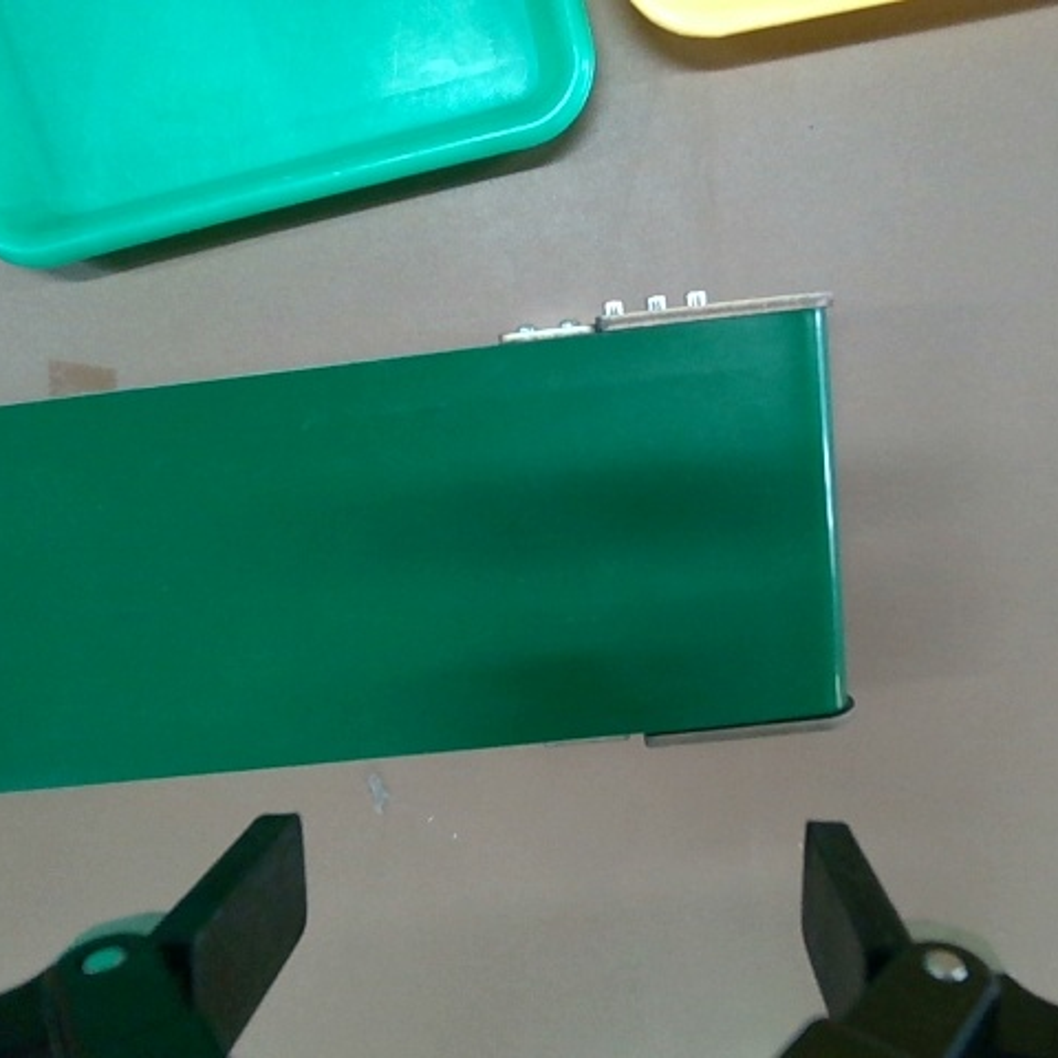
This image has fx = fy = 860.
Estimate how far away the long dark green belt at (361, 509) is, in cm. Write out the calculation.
True size ~ 14.5 cm
Endpoints: (349, 367), (383, 754)
Apparent size = sqrt((383 - 349)**2 + (754 - 367)**2) = 388 px
Distance = focal length * true size / apparent size = 860 * 14.5 / 388 = 32.1 cm
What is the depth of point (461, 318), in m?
0.36
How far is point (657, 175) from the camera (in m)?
0.34
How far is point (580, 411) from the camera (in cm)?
29.7
